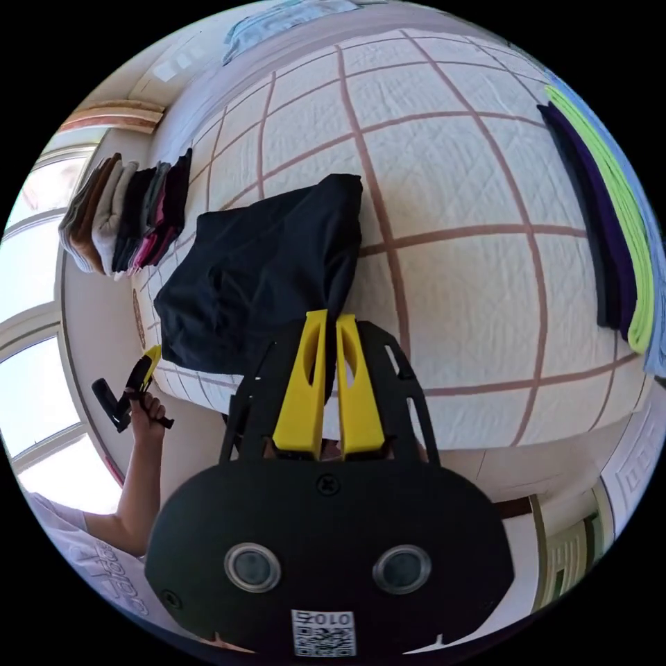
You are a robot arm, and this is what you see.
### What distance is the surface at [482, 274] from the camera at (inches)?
Close to 6.8 in.

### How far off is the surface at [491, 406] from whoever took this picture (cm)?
19.6 cm.

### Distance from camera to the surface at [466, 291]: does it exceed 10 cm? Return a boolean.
True

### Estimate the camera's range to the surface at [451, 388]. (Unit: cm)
Somewhere near 21.5 cm.

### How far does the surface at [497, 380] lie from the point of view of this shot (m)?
Roughly 0.187 m from the viewpoint.

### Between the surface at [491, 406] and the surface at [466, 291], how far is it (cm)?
Close to 15.4 cm.

